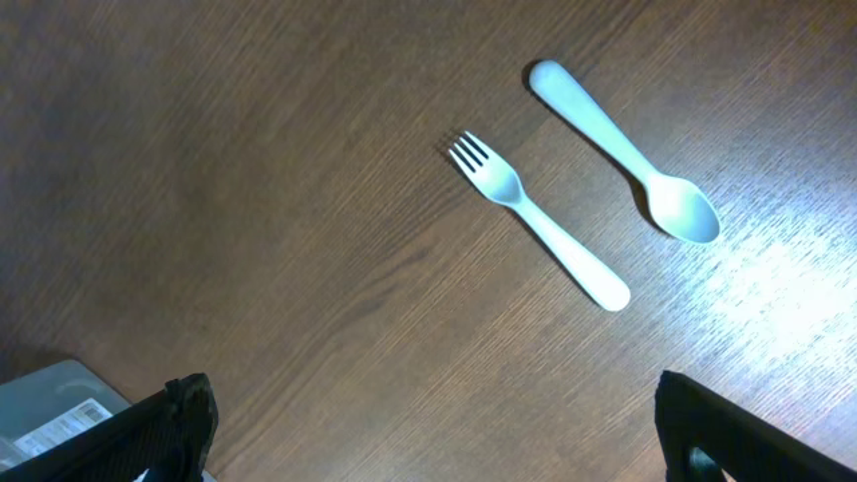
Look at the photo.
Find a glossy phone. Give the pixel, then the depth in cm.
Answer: Glossy phone not visible.
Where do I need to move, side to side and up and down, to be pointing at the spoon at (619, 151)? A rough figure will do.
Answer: 12 centimeters right, 1 centimeter up.
